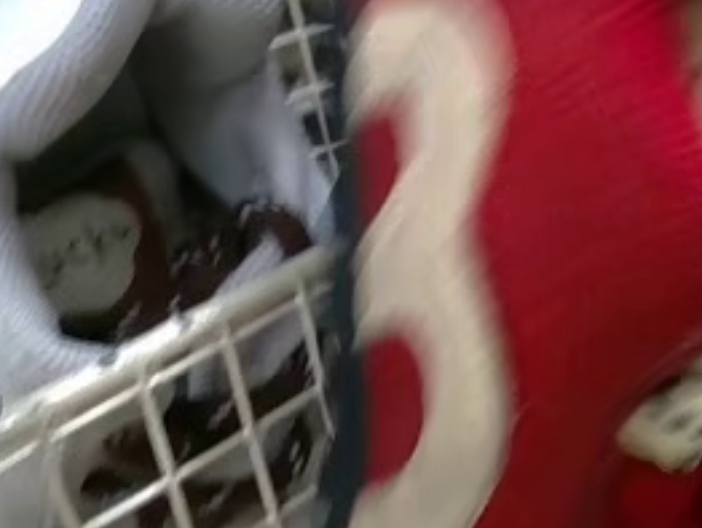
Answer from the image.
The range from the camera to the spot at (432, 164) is 10 cm.
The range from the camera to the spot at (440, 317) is 10 cm.
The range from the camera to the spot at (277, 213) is 16 cm.
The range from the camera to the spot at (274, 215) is 16 cm.
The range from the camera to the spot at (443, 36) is 10 cm.
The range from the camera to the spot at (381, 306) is 11 cm.
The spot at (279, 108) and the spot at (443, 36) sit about 6 cm from each other.
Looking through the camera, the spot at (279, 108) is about 16 cm away.
